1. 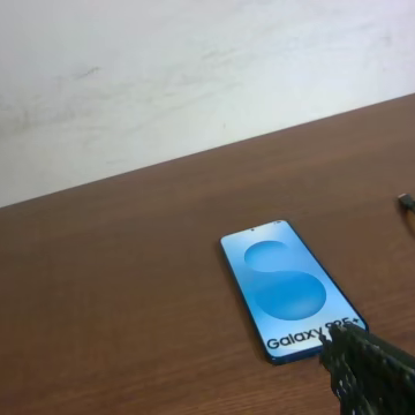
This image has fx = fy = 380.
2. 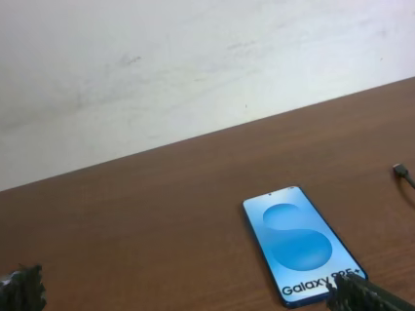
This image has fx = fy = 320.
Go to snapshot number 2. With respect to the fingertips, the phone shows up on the right side of the frame.
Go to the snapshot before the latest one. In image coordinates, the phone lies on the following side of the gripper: right.
